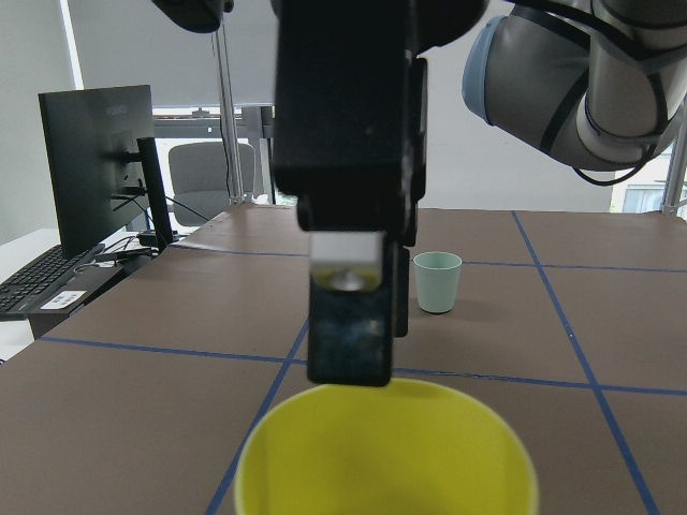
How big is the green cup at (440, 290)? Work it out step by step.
Physical size ≈ 10.5 cm
Endpoints: (436, 251), (443, 313)
Size in pixels = sqrt((443 - 436)^2 + (313 - 251)^2) = 62 px
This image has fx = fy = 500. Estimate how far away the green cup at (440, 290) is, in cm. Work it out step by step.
Depth = focal length * physical size / size in pixels = 500 * 10.5 / 62 = 84.7 cm
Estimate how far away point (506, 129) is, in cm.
45.3
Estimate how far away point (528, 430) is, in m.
0.56
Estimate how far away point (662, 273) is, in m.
0.95
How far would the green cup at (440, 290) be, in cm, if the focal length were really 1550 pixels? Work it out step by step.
Depth = focal length * physical size / size in pixels = 1550 * 10.5 / 62 = 262.5 cm
